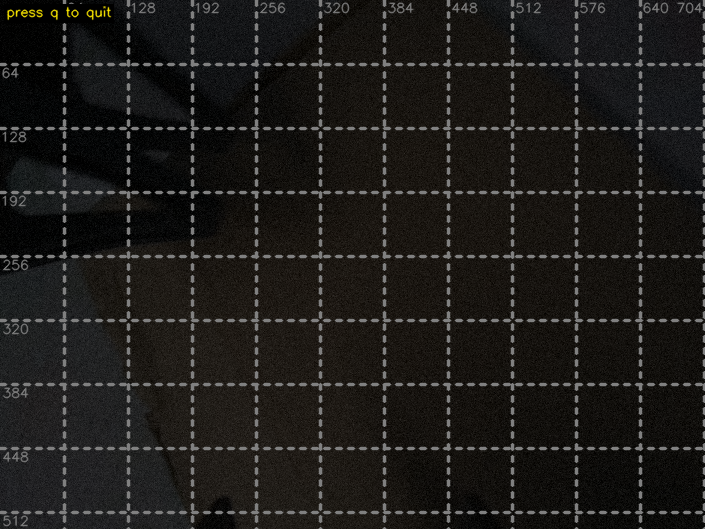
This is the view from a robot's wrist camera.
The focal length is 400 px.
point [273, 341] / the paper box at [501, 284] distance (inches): 3.5
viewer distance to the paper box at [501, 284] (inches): 5.8
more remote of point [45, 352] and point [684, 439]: point [45, 352]
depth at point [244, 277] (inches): 6.7
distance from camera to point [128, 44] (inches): 5.3
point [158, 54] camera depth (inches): 5.5
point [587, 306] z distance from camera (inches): 5.5
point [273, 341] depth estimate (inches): 6.3
